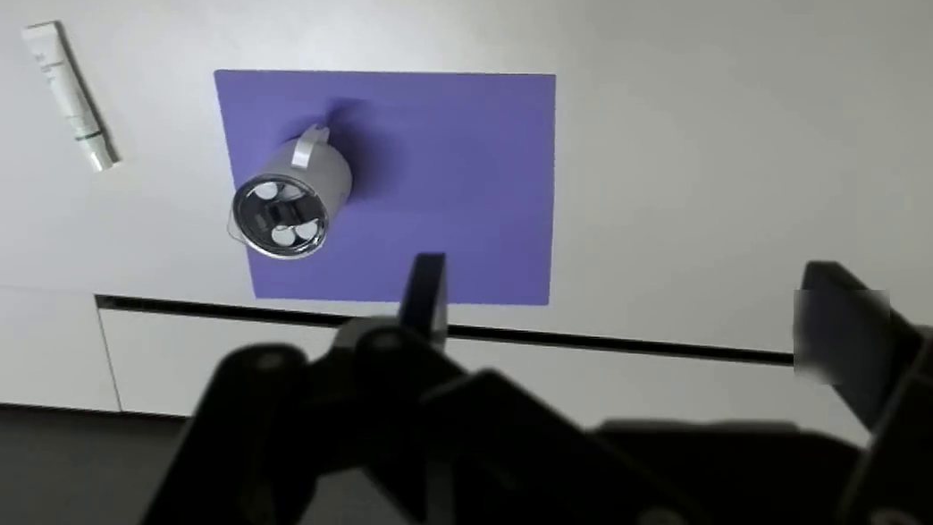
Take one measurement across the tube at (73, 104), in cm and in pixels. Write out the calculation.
Real size ≈ 14.2 cm
Edge pixels: (39, 24), (101, 169)
Apparent size = √((101 - 39)² + (169 - 24)²) = 158 px
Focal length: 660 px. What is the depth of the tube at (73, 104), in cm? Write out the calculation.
Distance from the camera = focal length × real size / apparent size = 660 × 14.2 / 158 = 59.3 cm
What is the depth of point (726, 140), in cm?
63.8
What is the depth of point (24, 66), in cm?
62.4
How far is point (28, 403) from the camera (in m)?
0.81
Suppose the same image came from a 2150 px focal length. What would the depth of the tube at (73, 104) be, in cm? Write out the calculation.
Distance from the camera = focal length × real size / apparent size = 2150 × 14.2 / 158 = 193.2 cm
